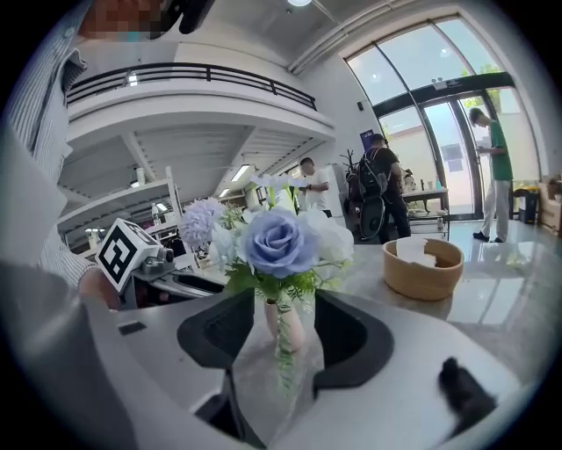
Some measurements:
Is point (352, 139) nearer to the camera than point (222, 175), or the other way round?
Point (352, 139).
Quick one: depth of point (368, 117)?
6.9 feet.
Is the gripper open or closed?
The gripper is open.
Would you say the vase located at (290, 326) sits under 0.25 feet away from the camera?
No.
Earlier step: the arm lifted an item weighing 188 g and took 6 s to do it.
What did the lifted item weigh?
188 g
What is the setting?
A bright indoor space with a balcony and large windows
Compare the depth of point (367, 199) and point (294, 114). Which is farther?
Point (294, 114).
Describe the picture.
A wide-angle gripper view shows a vase of blue and white flowers on a shiny table beside a tan round container, with people standing in a bright, high-ceilinged room behind.
